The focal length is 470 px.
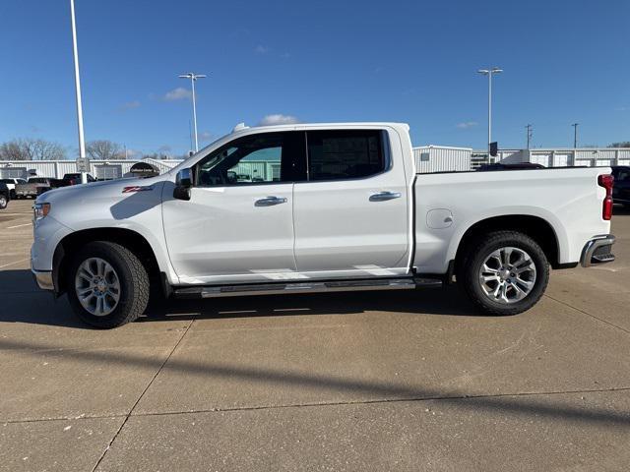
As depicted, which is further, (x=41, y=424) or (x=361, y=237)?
(x=361, y=237)

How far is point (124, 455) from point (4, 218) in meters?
20.5

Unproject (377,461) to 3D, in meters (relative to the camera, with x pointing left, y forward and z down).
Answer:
(-0.34, 2.61, 1.24)

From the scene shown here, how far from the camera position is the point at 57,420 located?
311 cm

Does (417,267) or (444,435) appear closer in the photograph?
(444,435)

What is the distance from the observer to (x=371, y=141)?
4.93 metres

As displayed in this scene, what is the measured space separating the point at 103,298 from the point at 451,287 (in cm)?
432

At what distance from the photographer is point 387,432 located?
2885mm

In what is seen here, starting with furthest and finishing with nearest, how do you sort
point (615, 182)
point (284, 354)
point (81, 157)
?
point (81, 157) → point (615, 182) → point (284, 354)

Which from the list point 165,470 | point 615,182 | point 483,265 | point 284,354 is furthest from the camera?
point 615,182

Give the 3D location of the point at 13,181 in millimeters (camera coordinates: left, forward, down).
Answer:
(23086, 36281, -4180)

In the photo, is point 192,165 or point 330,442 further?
point 192,165

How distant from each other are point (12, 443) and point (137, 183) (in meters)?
2.59

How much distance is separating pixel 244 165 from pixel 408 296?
2.66 meters

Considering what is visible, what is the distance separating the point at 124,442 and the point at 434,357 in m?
2.45

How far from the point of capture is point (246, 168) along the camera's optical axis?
15.9 ft

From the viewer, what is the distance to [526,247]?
489cm

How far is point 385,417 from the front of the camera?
3059 mm

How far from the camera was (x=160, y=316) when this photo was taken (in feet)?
17.5

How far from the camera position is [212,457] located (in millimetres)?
2662

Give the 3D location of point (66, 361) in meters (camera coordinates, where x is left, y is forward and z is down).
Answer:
(2.15, 4.11, 1.09)

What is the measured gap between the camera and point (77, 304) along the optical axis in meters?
4.83

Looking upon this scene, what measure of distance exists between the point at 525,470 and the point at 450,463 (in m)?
0.38
